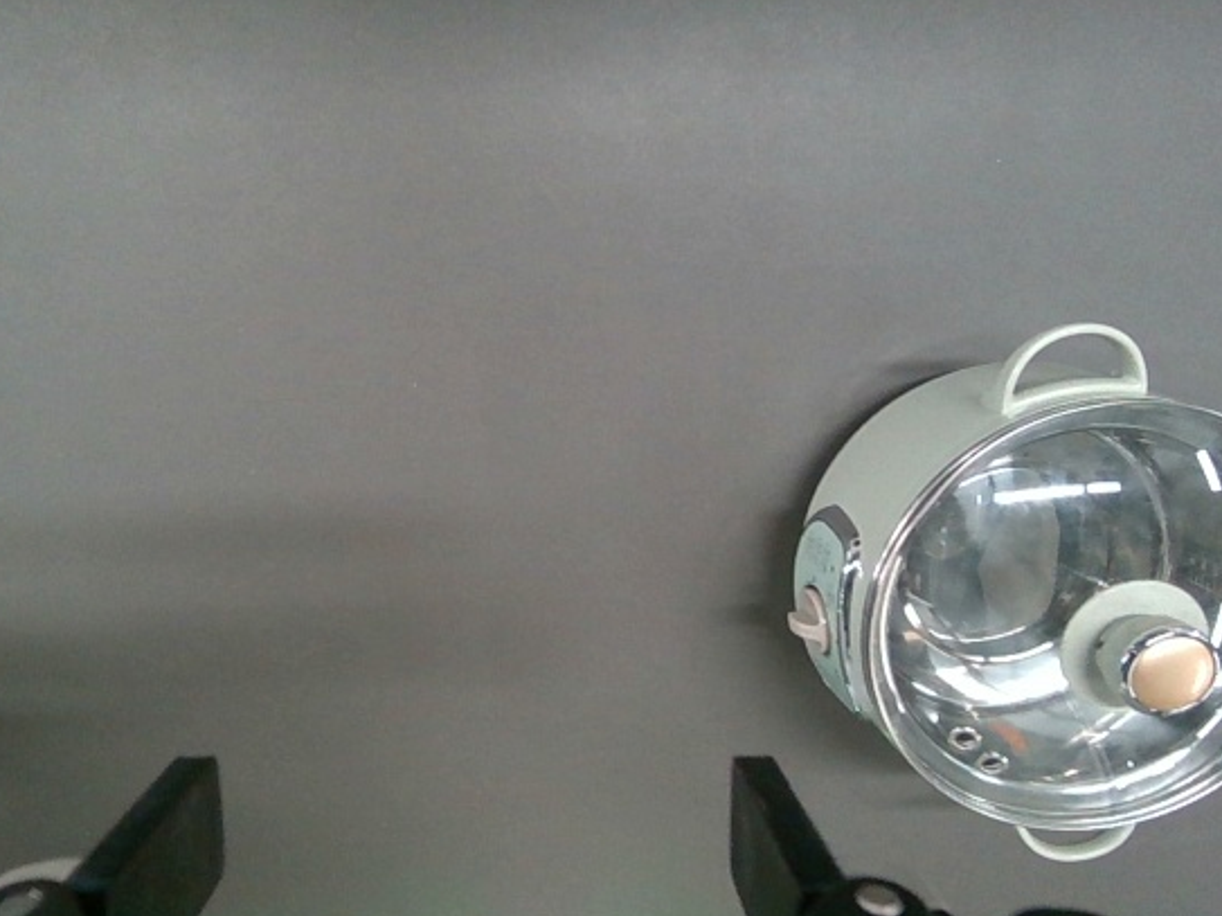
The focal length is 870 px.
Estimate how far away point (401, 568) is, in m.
0.590
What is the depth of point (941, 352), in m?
0.545
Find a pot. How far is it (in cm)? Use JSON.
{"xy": [1022, 624], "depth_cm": 55.0}
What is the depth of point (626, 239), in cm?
53.2
